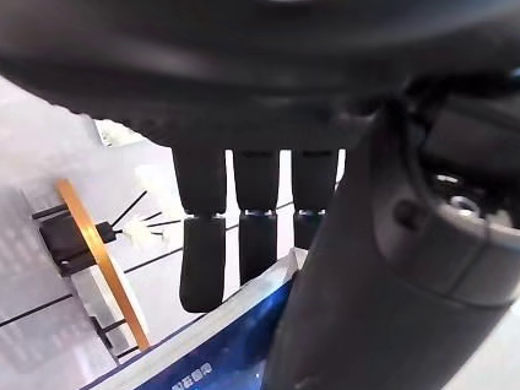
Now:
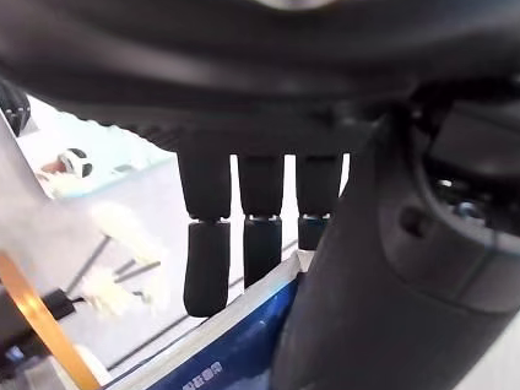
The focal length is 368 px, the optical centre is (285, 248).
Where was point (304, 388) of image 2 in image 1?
on the gripper
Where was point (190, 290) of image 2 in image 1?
on the gripper
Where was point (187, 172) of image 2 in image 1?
on the gripper
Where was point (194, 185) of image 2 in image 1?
on the gripper
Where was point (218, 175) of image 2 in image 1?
on the gripper
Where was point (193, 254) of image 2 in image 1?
on the gripper
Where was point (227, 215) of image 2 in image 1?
on the gripper
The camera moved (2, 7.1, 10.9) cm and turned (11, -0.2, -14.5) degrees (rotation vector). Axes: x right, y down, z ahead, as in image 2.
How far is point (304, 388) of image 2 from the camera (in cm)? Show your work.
Same point in image 1: it moves with the camera, so can't triangulate
Estimated depth ≈ 10.0 cm
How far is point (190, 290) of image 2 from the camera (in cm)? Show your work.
Same point in image 1: it moves with the camera, so can't triangulate
Estimated depth ≈ 6.0 cm
